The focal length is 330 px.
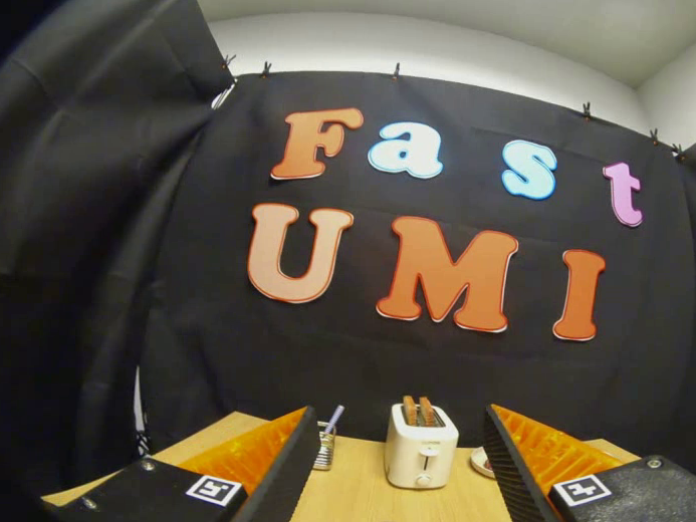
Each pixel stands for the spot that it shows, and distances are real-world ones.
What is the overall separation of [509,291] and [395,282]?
294 millimetres

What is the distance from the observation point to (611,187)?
0.814 meters

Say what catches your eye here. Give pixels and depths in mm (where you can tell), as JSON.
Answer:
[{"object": "wooden table", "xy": [357, 504], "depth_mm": 398}, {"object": "metal holder", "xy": [325, 447]}, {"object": "white toaster", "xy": [421, 447], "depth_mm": 471}, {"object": "small plate", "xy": [482, 462]}]

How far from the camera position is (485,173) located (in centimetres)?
86.4

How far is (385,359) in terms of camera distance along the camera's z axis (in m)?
0.758

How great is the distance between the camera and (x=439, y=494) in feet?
1.409

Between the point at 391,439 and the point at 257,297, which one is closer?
the point at 391,439

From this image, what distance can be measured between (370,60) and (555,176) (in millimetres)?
1598

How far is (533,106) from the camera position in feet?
3.167

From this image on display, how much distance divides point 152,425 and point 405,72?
66.31 inches

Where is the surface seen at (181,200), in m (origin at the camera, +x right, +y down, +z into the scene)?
(-0.551, -0.227, 0.962)

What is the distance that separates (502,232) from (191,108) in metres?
1.140

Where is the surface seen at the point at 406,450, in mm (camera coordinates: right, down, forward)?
(86, 376, 476)

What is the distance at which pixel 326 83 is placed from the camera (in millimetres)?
1084

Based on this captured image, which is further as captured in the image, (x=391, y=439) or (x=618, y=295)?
(x=618, y=295)

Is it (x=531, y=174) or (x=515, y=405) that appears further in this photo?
(x=531, y=174)

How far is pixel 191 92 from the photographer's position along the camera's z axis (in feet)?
3.097

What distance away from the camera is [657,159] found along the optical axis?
0.847 m
